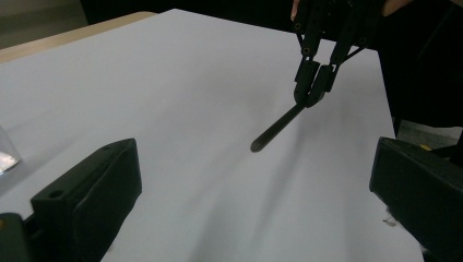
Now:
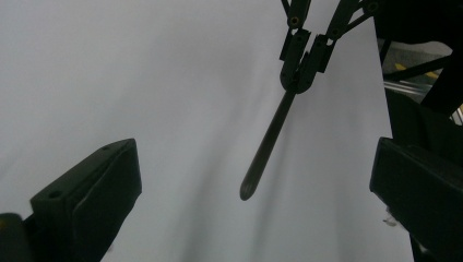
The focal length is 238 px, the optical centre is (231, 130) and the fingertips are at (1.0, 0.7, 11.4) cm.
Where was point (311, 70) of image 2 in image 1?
[319, 88]
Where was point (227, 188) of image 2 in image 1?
[236, 191]
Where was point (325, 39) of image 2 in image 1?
[330, 65]
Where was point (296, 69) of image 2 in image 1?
[306, 87]
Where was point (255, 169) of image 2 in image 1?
[266, 136]
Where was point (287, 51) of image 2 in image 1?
[300, 74]
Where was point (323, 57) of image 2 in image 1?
[328, 79]
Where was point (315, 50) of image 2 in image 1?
[321, 72]
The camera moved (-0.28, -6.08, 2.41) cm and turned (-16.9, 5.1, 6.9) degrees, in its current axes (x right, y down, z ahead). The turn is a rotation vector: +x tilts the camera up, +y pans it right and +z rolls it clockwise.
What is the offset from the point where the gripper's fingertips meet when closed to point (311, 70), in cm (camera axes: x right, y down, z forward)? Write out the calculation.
Match in image 1: (319, 88)
Lens distortion: small
With the camera's turn undone = (319, 88) rotated by (16.9, -5.1, -6.9) degrees = (293, 1)
Parallax in y = 1 - 70 = -69 px
Pixels from centre = 1 - 130 = -129 px
Depth = (focal length * move down - pixels from centre * move ahead) / parallax = (238 * (-6.08) - (-129) * 2.41) / (-69) = (-1447.04 - (-310.89)) / (-69) = -1136.15 / (-69) = 16.5 cm
Right of the camera = (x - centre x) * depth / focal length = (311 - 231) * 16.5 / 238 = 5.5 cm
Down from the camera = (y - centre y) * depth / focal length = (70 - 130) * 16.5 / 238 = -4.2 cm
Offset = (right, down, depth) - fingertips = (5.5, -4.2, 16.5) - (1.0, 0.7, 11.4) = (4.5, -4.9, 5.1) cm
Between the fingers? no
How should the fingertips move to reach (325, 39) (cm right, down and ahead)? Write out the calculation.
Match in image 1: (330, 65)
Lens distortion: small
With the camera's turn undone = (330, 65) rotated by (16.9, -5.1, -6.9) degrees = (304, -28)
Parallax in y = -28 - 39 = -67 px
Pixels from centre = -28 - 130 = -158 px
Depth = (focal length * move down - pixels from centre * move ahead) / parallax = (238 * (-6.08) - (-158) * 2.41) / (-67) = (-1447.04 - (-380.78)) / (-67) = -1066.26 / (-67) = 15.9 cm
Right of the camera = (x - centre x) * depth / focal length = (325 - 231) * 15.9 / 238 = 6.3 cm
Down from the camera = (y - centre y) * depth / focal length = (39 - 130) * 15.9 / 238 = -6.1 cm
Offset = (right, down, depth) - fingertips = (6.3, -6.1, 15.9) - (1.0, 0.7, 11.4) = (5.3, -6.8, 4.5) cm
Between the fingers? no
